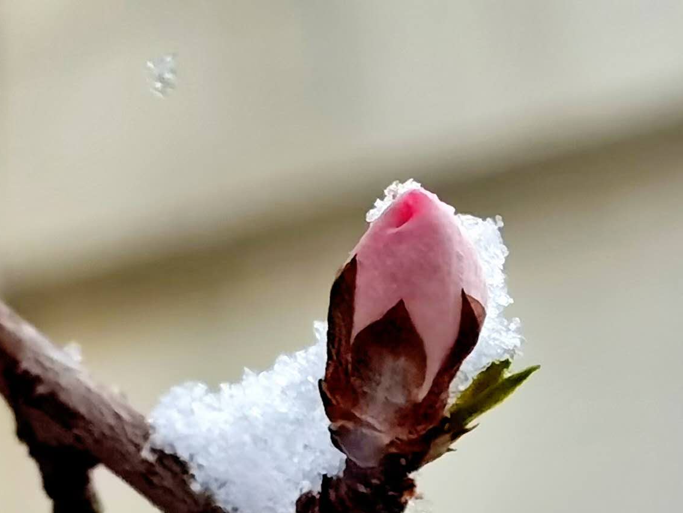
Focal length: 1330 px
[INFO] distance from camera to the pink flower bud located at column 401, row 326 (cm): 6.6
[INFO] the spot at pixel column 407, row 293 or the spot at pixel column 264, row 430 nearer camera: spot at pixel column 407, row 293
[INFO] the spot at pixel column 369, row 488 observed depth (cm): 7.3
